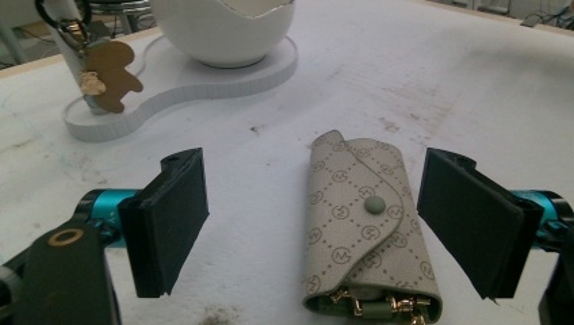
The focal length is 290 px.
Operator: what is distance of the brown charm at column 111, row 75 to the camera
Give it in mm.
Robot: Somewhere near 212 millimetres.
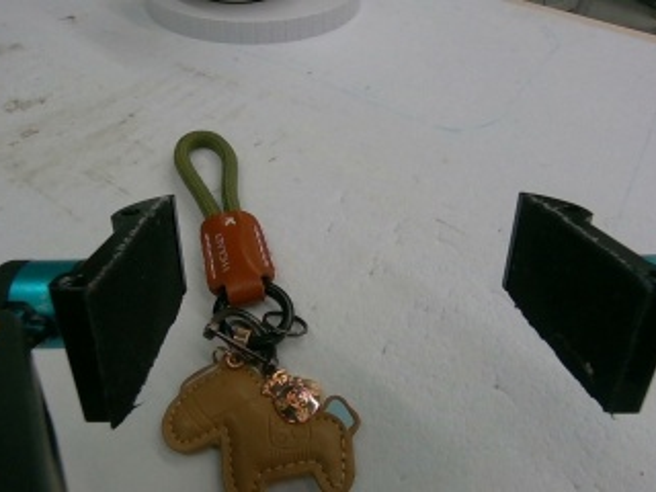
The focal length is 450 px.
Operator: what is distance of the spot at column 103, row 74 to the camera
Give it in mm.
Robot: Somewhere near 258 millimetres.
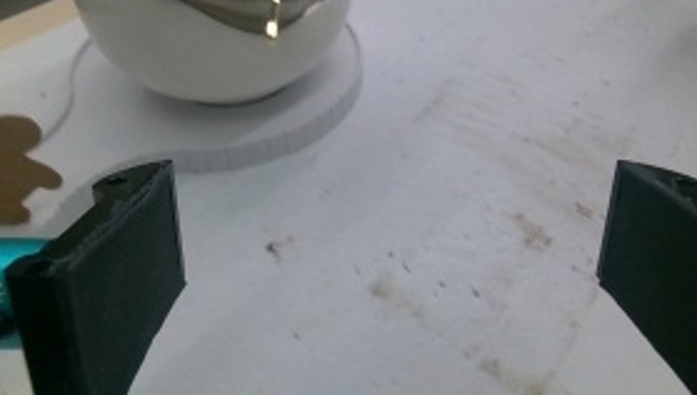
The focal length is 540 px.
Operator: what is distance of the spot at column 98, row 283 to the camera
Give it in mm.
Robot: Somewhere near 74 millimetres.
